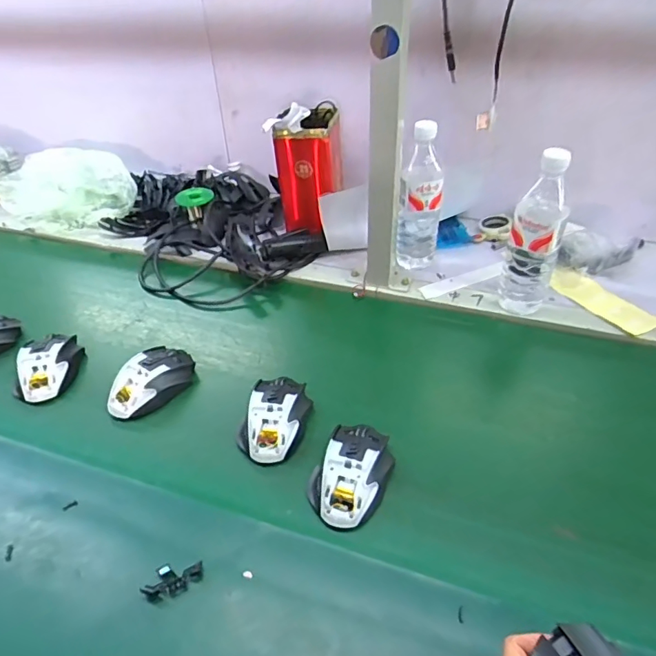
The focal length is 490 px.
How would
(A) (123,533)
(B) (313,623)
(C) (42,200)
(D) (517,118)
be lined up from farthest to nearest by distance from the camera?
(C) (42,200)
(D) (517,118)
(A) (123,533)
(B) (313,623)

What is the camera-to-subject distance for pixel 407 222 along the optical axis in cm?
76.7

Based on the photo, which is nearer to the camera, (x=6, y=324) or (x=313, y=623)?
(x=313, y=623)

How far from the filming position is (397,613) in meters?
0.41

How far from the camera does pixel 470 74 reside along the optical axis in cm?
79.1

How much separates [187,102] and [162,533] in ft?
2.82

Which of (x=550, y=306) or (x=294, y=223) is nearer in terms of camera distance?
(x=550, y=306)

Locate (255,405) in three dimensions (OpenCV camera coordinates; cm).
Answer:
(-8.2, 8.8, 56.0)

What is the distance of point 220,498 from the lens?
0.51 meters

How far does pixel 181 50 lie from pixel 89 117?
12.58 inches

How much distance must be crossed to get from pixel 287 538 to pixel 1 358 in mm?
501

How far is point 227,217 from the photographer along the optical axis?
0.91 meters

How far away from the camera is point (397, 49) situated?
56.1 centimetres

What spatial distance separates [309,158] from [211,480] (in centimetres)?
54.8

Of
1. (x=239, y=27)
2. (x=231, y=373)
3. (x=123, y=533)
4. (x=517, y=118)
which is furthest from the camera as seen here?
(x=239, y=27)

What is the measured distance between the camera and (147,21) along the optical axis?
93.5 centimetres

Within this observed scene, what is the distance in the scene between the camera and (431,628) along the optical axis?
403mm

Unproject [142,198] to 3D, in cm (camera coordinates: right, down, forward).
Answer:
(-38.5, -26.9, 102.0)

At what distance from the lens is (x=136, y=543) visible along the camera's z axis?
46.6 centimetres

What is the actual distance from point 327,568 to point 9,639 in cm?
26.9

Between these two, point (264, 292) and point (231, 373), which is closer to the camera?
point (231, 373)

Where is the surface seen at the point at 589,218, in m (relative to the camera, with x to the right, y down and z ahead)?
(0.534, -0.223, 1.005)

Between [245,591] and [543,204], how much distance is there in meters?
0.56
